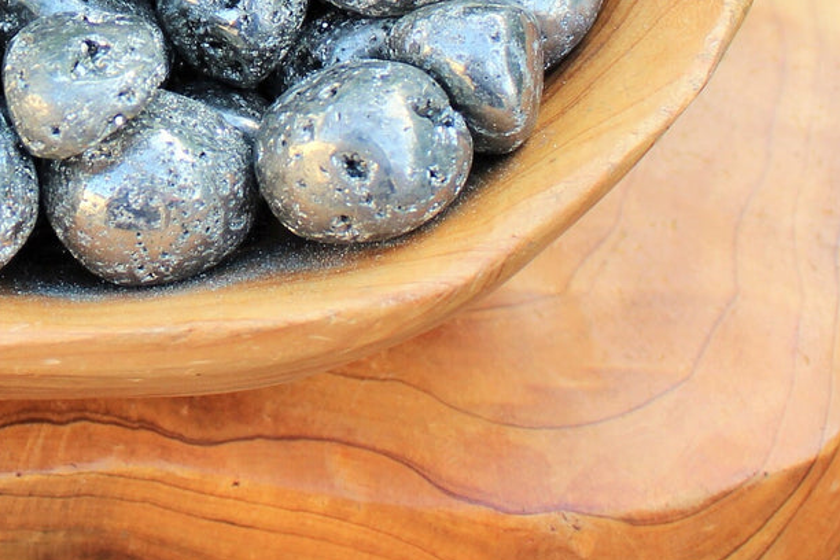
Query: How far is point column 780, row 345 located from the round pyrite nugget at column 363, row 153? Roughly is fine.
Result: about 0.09 metres
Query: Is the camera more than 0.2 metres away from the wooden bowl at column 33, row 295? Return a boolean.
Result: true
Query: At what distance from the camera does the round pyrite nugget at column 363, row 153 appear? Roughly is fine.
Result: about 0.29 metres
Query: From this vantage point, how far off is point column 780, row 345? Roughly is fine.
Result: about 0.34 metres
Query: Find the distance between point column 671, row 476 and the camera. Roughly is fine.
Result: about 0.33 metres
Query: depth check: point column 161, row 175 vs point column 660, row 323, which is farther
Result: point column 660, row 323
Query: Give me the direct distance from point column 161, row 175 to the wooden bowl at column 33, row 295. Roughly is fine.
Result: about 0.02 metres
